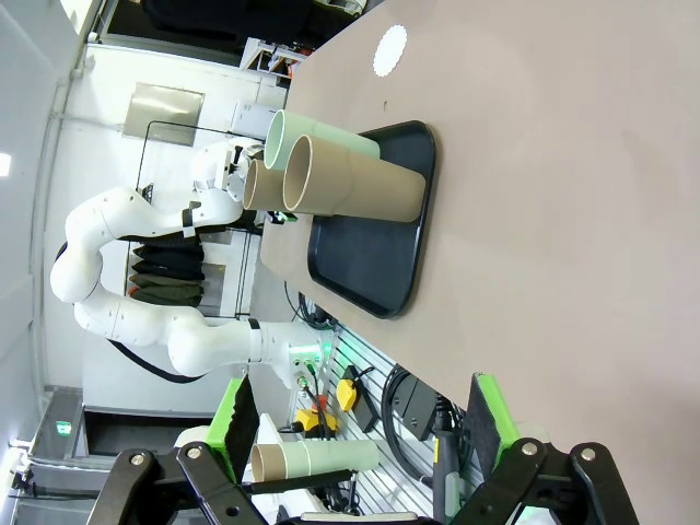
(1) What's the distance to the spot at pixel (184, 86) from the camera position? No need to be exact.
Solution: 363 cm
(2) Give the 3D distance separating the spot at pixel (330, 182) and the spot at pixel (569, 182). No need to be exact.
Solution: 23 cm
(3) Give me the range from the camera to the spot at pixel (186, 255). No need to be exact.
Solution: 373 cm
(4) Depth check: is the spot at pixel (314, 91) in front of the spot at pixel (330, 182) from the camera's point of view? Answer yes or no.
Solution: no
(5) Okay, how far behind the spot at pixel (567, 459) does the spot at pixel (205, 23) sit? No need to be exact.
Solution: 185 cm
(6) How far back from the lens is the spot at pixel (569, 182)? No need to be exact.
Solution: 30 cm
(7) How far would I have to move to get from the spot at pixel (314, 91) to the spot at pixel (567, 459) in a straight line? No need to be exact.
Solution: 94 cm
